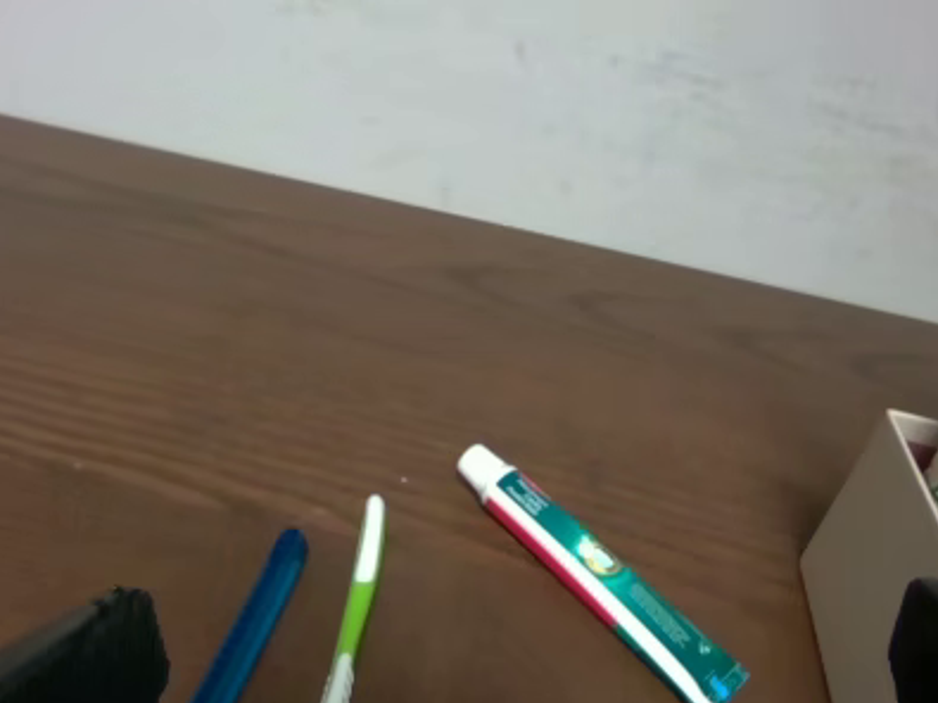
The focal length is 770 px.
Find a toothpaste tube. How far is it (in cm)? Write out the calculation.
Position in the image: (689, 661)
Edges: (470, 447), (727, 698)
Size in pixels = √((727 − 470)² + (698 − 447)²) = 359 px
Actual size ≈ 14.4 cm
Distance from the camera = focal length × actual size / size in pixels = 770 × 14.4 / 359 = 30.9 cm
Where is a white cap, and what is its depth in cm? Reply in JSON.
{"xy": [480, 464], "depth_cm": 34.3}
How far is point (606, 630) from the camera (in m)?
0.304
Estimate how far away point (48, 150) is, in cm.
56.0
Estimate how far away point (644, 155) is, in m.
0.575
